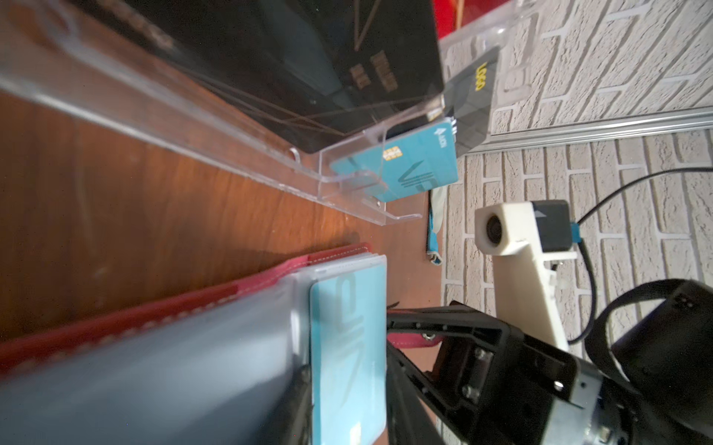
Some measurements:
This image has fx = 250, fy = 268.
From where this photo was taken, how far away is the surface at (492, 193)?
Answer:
683 mm
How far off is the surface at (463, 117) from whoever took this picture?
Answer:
122 mm
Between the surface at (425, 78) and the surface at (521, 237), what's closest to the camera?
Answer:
the surface at (425, 78)
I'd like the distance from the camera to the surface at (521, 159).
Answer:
671 mm
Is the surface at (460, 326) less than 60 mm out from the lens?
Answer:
no
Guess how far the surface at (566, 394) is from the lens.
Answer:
116 mm
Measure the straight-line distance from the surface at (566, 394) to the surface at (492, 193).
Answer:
659 mm
